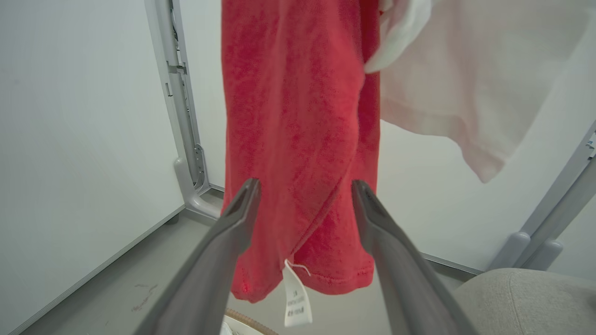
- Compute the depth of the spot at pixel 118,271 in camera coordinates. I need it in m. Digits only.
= 0.622
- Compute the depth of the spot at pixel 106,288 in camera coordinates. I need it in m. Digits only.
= 0.578
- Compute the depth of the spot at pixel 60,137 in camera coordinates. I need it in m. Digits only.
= 0.408
